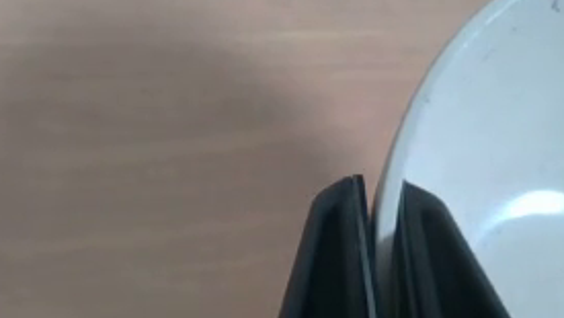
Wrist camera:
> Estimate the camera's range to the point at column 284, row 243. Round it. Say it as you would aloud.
twenty-three centimetres
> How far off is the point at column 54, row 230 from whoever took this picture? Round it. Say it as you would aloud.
twenty-two centimetres
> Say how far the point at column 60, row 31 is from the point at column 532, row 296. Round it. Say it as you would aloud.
nineteen centimetres
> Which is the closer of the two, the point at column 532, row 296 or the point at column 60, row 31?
the point at column 532, row 296
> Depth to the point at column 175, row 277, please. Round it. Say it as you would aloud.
twenty-two centimetres
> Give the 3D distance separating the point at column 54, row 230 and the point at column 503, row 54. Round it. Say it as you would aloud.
fifteen centimetres
